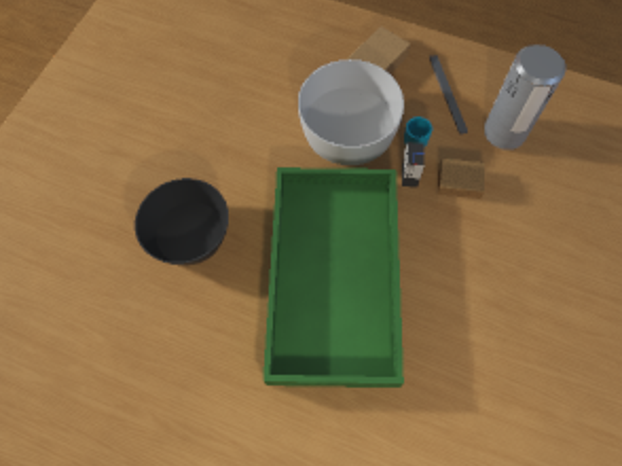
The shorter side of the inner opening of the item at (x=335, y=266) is 12.5 cm.
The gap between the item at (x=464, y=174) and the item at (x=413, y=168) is 2.4 cm.
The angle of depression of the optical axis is 67°.
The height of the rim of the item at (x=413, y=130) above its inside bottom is 2.1 cm.
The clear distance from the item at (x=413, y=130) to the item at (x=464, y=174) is 2.9 cm.
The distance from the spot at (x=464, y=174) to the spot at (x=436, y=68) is 16.9 cm.
